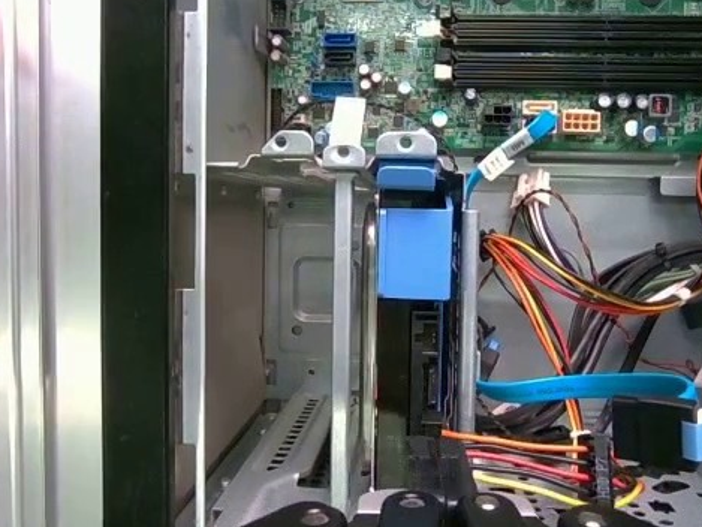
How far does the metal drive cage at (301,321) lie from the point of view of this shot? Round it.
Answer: Roughly 34 centimeters
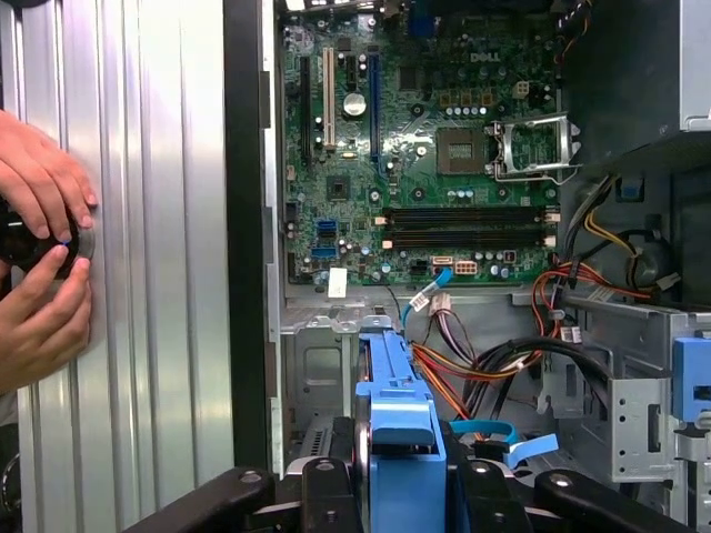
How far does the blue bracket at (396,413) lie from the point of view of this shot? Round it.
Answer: Roughly 12 centimeters
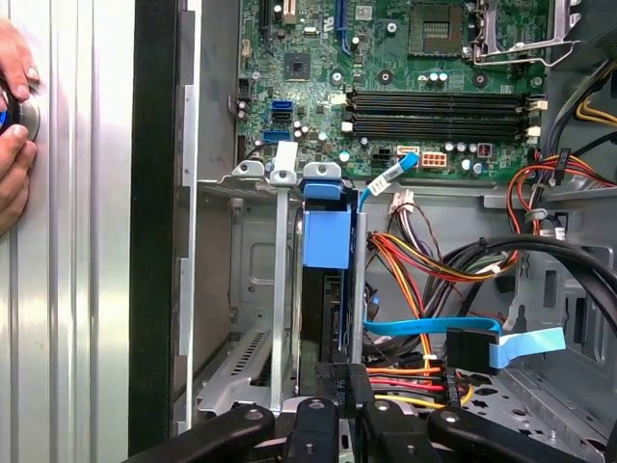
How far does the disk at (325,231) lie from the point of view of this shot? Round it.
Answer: Roughly 18 centimeters
